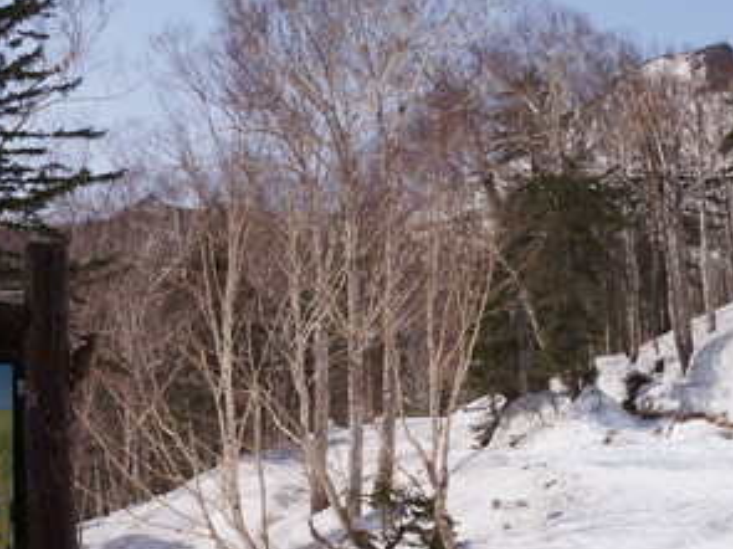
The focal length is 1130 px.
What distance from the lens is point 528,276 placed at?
27867 millimetres

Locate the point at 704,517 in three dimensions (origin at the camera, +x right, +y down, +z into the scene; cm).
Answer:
(378, 271, 1285)

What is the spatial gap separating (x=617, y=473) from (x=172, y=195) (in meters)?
9.63

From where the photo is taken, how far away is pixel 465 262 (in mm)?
12775

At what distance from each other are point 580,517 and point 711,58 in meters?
52.9

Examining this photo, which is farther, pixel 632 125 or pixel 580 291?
pixel 632 125

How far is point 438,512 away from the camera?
1207 centimetres

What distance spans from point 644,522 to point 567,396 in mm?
14986

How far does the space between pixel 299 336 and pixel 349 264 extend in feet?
9.41

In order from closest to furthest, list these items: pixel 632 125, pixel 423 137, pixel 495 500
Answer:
pixel 495 500, pixel 423 137, pixel 632 125

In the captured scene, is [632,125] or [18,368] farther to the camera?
[632,125]

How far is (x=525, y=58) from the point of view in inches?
1278

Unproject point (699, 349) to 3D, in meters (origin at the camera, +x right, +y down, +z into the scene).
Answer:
(7.96, 1.76, 27.19)

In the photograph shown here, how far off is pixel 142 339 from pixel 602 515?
497 inches

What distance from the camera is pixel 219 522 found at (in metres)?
24.0

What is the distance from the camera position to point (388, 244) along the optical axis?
1240 cm

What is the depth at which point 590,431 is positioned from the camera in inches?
1009

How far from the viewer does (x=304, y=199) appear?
18.5 m

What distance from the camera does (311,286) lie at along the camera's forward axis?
711 inches

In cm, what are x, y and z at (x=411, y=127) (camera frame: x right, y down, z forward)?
(86, -283, 2155)

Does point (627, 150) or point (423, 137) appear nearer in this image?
point (423, 137)

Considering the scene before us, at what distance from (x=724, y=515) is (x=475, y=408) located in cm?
1903

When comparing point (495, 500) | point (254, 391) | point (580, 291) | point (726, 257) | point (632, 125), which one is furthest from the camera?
point (726, 257)
